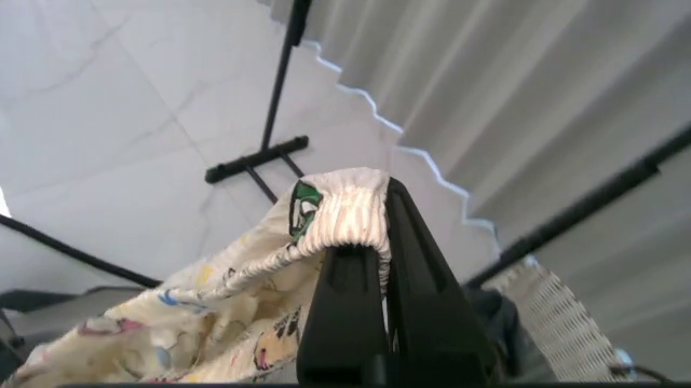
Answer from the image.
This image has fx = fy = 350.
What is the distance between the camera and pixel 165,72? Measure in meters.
1.282m

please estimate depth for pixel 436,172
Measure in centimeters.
145.2cm

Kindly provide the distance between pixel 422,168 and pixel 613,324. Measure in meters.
0.843m

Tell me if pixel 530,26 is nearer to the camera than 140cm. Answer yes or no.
yes

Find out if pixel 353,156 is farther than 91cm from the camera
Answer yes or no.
yes

